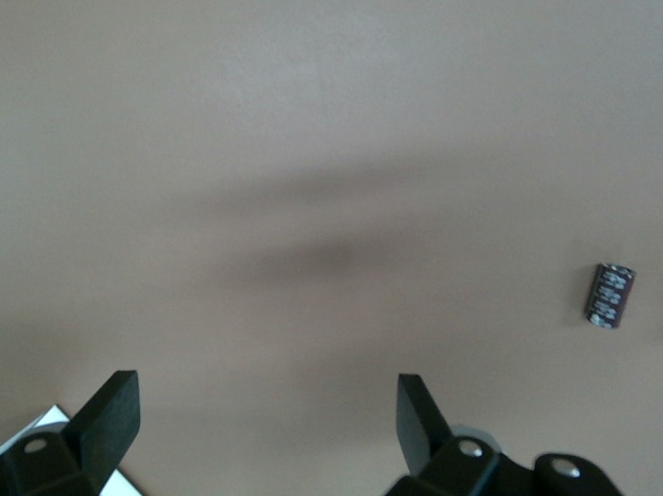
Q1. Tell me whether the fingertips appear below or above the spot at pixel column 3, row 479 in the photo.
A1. In the photo, the fingertips are above the spot at pixel column 3, row 479.

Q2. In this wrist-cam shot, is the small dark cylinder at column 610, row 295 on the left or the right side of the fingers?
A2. From what I can see, right.

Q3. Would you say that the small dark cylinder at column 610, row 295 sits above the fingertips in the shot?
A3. Yes.

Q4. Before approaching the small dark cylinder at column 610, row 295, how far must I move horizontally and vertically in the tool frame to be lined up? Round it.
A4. Go 32 cm to the right and 4 cm down.

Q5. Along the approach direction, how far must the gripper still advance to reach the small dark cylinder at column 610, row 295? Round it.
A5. Looks like 27 cm.

